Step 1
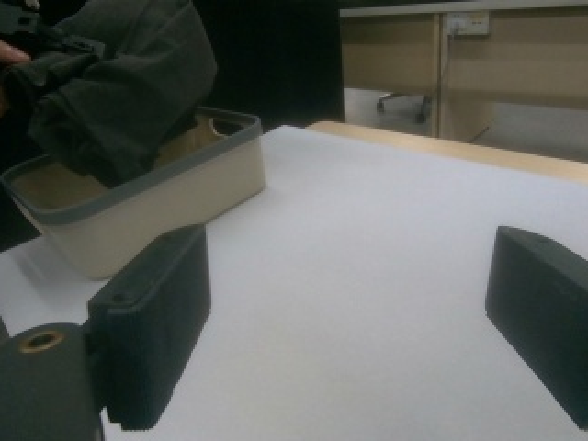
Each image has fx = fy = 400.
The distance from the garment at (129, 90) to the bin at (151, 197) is 0.104 metres.
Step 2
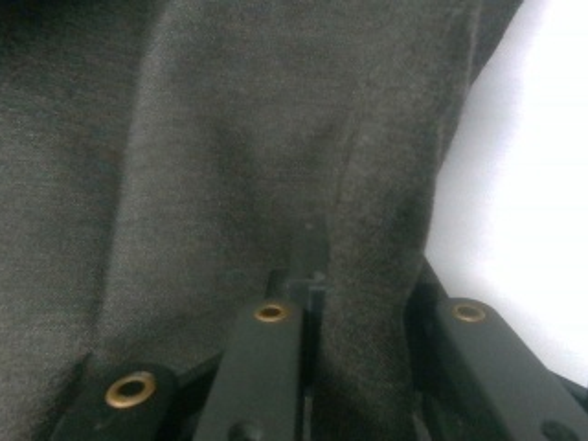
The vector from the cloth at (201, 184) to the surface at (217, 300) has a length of 0.040 metres.
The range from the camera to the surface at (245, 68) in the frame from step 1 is 1.201 metres.
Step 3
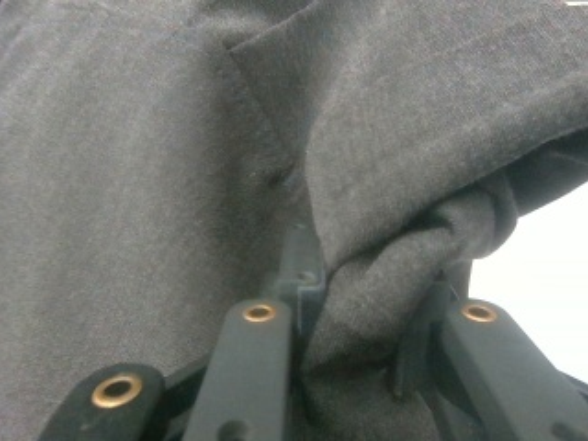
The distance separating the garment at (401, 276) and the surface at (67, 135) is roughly 0.155 metres.
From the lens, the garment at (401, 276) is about 0.069 metres away.
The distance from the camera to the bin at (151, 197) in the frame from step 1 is 0.403 metres.
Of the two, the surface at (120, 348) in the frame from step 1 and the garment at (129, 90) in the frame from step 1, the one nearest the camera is the surface at (120, 348) in the frame from step 1.
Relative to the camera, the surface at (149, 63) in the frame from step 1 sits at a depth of 0.392 metres.
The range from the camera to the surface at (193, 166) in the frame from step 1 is 0.428 metres.
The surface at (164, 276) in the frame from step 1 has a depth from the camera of 0.077 metres.
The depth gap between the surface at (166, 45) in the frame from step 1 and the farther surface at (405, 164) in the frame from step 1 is 0.122 metres.
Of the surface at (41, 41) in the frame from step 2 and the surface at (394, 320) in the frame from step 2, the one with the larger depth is the surface at (41, 41) in the frame from step 2.
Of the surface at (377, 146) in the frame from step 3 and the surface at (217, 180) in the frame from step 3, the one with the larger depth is the surface at (217, 180) in the frame from step 3.
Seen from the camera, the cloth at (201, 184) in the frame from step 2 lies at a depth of 0.139 metres.
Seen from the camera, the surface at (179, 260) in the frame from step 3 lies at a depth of 0.120 metres.
